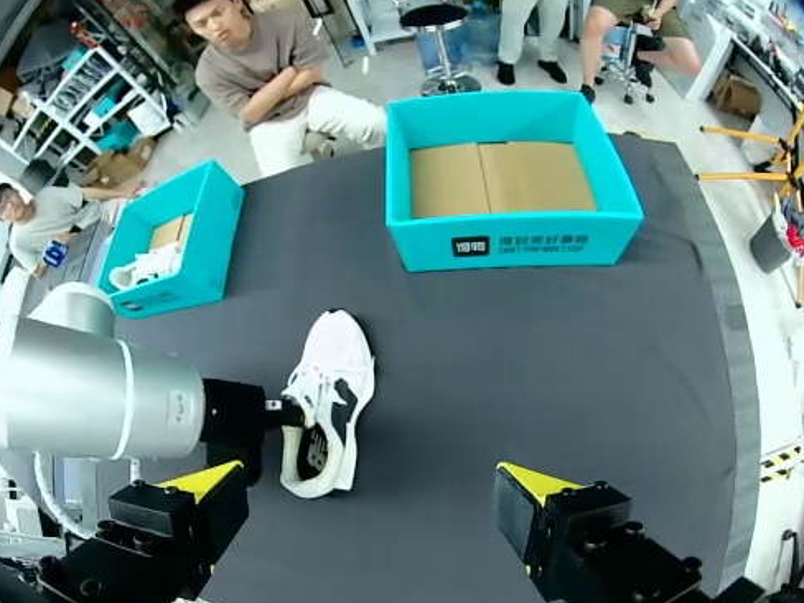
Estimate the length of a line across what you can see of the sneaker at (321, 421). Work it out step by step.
Actual size ≈ 28.0 cm
Endpoints: (304, 496), (347, 313)
Apparent size = sqrt((347 - 304)^2 + (496 - 313)^2) = 188 px
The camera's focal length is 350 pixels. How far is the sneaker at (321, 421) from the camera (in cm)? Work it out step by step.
Distance = focal length * actual size / apparent size = 350 * 28.0 / 188 = 52.1 cm
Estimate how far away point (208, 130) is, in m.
2.383
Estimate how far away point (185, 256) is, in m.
0.576
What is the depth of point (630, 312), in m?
0.446
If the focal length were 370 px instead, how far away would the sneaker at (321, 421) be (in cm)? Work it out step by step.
Distance = focal length * actual size / apparent size = 370 * 28.0 / 188 = 55.1 cm
